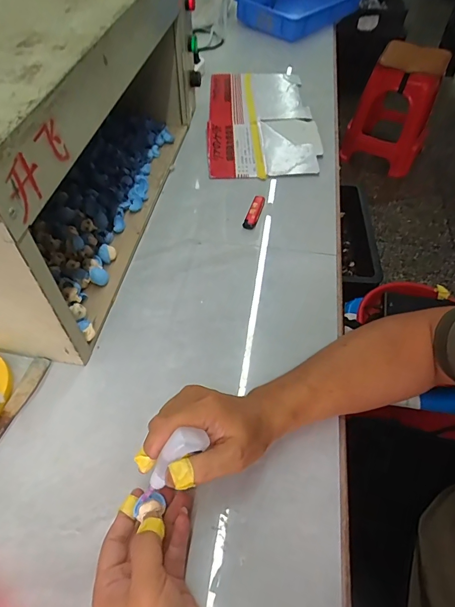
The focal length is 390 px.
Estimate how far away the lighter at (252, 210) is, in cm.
65.4
